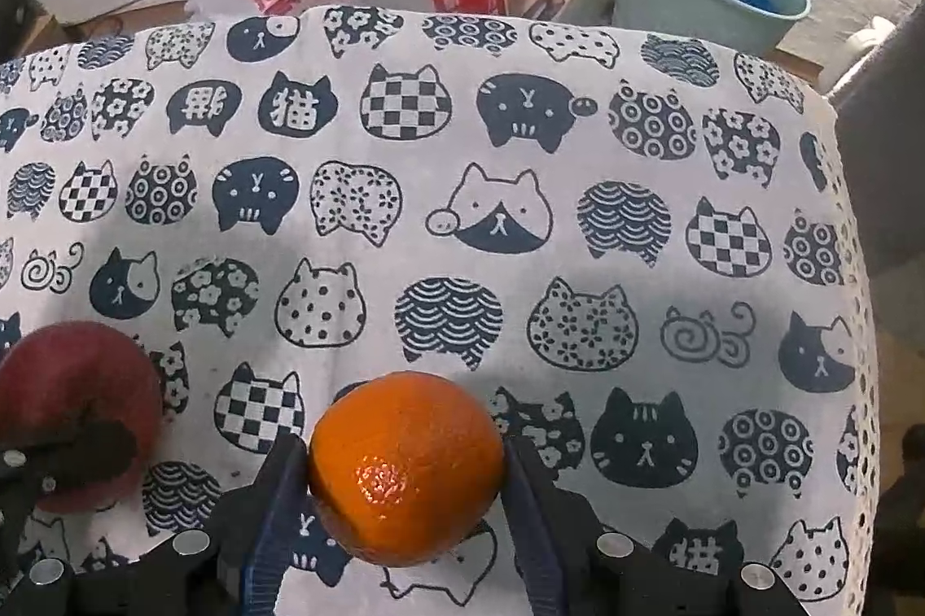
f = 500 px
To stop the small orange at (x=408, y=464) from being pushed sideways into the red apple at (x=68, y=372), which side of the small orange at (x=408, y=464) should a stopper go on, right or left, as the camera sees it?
left

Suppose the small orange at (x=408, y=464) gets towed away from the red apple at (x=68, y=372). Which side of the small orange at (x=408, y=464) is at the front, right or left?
right

